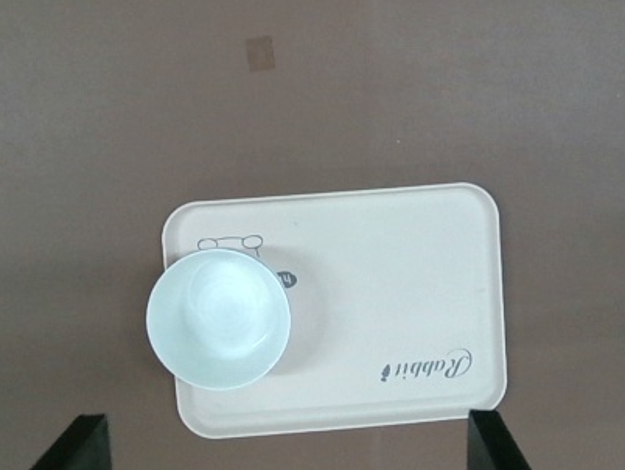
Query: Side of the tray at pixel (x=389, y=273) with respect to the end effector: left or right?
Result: right
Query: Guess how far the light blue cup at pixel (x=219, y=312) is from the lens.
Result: 54.2 cm
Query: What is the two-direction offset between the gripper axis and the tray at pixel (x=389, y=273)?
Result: 6.5 cm right, 4.4 cm down
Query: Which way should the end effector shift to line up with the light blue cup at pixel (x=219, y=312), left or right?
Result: left
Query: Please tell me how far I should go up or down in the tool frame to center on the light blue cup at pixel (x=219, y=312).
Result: 7.6 cm down
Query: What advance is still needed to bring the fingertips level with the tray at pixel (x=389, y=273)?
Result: 39.2 cm
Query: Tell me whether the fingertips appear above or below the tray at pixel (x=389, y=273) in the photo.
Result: below
